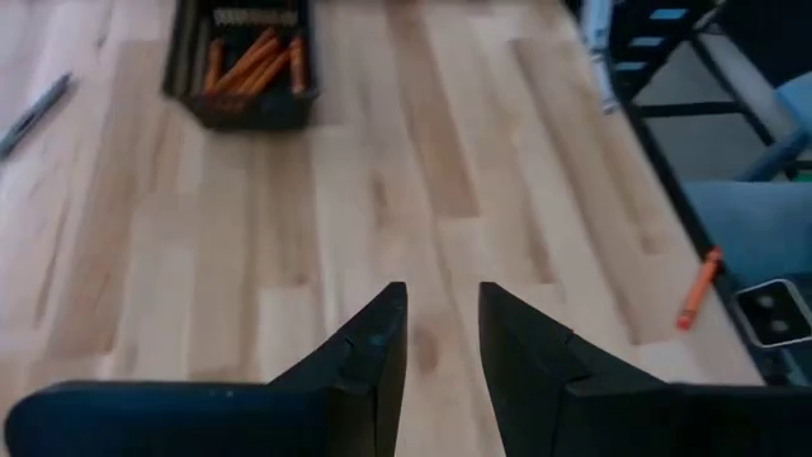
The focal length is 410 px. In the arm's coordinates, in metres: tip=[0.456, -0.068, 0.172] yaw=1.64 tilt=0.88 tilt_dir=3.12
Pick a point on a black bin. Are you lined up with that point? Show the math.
Black bin: at (288, 114)
Where the gripper would land if lowered straight down: (395, 402)
Gap right in the picture ≈ -0.092 m
Gap up in the picture ≈ 0.211 m
Picture right, in the arm's axes = (cos(yaw), sin(yaw)) = (cos(1.64), sin(1.64)) = (-0.069, 0.998)
Picture up, in the arm's axes = (-sin(yaw), cos(yaw)) = (-0.998, -0.069)
Move = gap right × picture right + gap up × picture up = -0.092 × (-0.069, 0.998) + 0.211 × (-0.998, -0.069) = (-0.204, -0.106) m
Target = tip + move = (0.456, -0.068) + (-0.204, -0.106) = (0.252, -0.174) m
Length of the move = √((-0.204)² + (-0.106)²) = 0.230 m
Lined up (within 0.02 m)? 0.230 ≥ 0.02, so no
